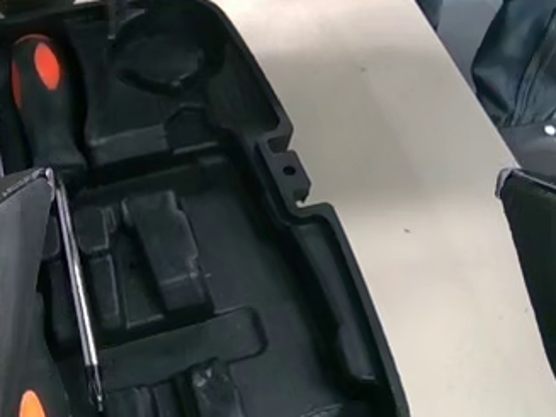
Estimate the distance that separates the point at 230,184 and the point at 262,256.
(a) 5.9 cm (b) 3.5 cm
(b)

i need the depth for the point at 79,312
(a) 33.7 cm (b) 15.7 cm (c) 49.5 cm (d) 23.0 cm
(d)

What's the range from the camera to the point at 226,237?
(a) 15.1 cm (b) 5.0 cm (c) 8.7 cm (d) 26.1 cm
(d)

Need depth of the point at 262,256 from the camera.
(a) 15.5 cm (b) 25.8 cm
(b)

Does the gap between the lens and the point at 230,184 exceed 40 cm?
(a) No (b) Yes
(a)

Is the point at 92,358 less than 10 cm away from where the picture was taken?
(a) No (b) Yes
(a)

